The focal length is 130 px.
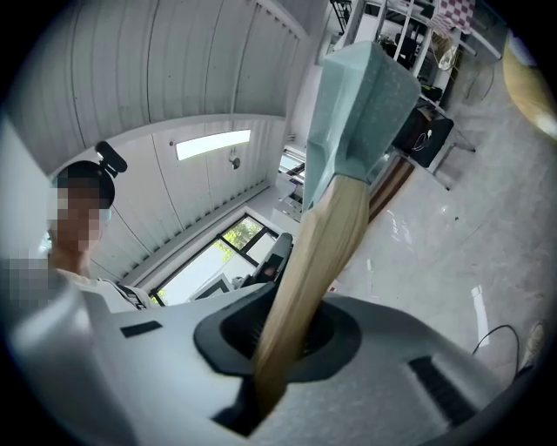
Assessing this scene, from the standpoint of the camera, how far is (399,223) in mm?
1410

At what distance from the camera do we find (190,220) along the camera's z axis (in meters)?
2.223

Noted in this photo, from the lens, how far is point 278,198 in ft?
12.312

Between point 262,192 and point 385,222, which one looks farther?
point 262,192

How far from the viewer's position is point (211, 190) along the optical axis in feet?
7.621

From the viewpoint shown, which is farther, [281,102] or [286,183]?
[286,183]

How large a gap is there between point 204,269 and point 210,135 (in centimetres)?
239.9

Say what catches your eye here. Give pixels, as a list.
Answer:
- pan (360, 97)
- handle (306, 271)

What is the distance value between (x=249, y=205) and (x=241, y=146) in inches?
56.15

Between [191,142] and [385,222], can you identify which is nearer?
[191,142]

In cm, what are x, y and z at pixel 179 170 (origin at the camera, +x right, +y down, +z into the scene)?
(-144.1, -72.1, 153.9)

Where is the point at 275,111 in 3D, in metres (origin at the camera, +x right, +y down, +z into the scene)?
(-0.092, -2.508, 2.469)

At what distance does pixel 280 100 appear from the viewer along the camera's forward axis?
7.705 ft

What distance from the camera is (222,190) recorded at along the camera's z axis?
2612 millimetres

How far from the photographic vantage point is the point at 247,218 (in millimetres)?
3366

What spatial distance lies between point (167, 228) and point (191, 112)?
1832 millimetres

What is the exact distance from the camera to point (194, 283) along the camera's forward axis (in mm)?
2134

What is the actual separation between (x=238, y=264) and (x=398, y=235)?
281.2 cm
